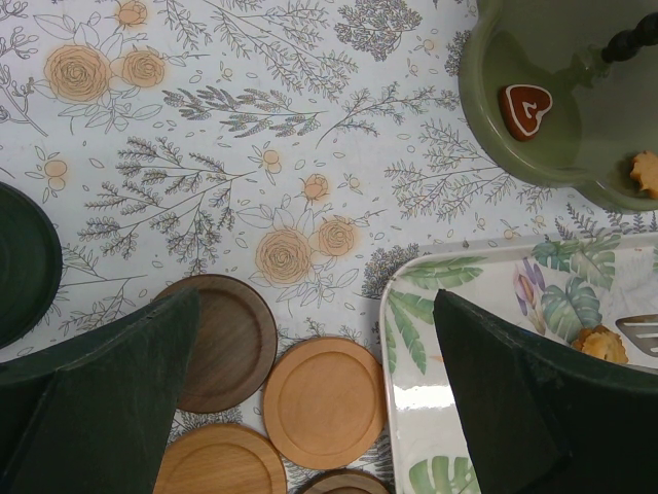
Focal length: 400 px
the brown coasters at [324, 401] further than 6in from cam yep
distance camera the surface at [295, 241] 28.7cm
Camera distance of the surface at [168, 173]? 27.1cm
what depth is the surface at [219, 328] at 26.5cm
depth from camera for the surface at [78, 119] 26.1cm
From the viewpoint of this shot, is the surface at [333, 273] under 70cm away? yep
